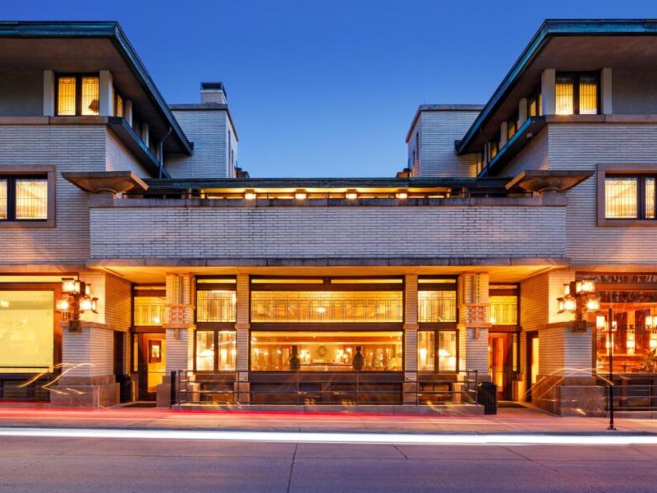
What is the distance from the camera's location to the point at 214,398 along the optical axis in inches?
767

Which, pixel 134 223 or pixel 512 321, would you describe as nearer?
pixel 134 223

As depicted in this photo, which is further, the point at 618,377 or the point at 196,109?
the point at 196,109

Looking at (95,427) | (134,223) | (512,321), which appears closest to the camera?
(95,427)

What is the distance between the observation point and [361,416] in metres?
17.5

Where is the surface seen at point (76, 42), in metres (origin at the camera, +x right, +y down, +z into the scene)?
(-7.45, -6.04, 18.52)

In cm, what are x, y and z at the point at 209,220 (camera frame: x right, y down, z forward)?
(-361, -79, 1904)

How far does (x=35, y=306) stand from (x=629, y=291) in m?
18.9

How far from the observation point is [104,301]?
64.5ft

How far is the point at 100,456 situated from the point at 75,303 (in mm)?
8001

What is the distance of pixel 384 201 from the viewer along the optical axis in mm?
19087

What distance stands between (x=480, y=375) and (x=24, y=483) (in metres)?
13.6

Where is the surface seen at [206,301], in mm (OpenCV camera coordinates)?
(-4038, 1808, 20745)

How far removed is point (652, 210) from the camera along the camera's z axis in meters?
19.8

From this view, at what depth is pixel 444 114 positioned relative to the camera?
105 feet

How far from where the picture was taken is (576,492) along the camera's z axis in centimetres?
956

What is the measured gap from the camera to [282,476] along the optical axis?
10.3 m

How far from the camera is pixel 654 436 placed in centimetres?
1521

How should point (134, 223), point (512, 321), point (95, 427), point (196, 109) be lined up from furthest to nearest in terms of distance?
point (196, 109)
point (512, 321)
point (134, 223)
point (95, 427)

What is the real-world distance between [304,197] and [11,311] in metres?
10.3

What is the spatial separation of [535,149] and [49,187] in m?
15.8

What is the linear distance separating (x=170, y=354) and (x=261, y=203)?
565cm

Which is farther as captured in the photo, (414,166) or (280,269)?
(414,166)
